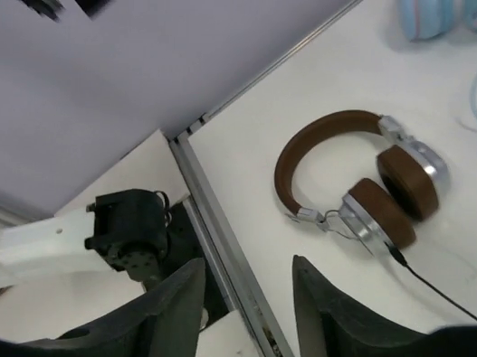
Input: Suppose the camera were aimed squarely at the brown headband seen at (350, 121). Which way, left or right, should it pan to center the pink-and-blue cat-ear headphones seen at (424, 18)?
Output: Right
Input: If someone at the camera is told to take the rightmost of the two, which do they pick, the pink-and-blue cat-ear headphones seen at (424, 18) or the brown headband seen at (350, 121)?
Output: The pink-and-blue cat-ear headphones
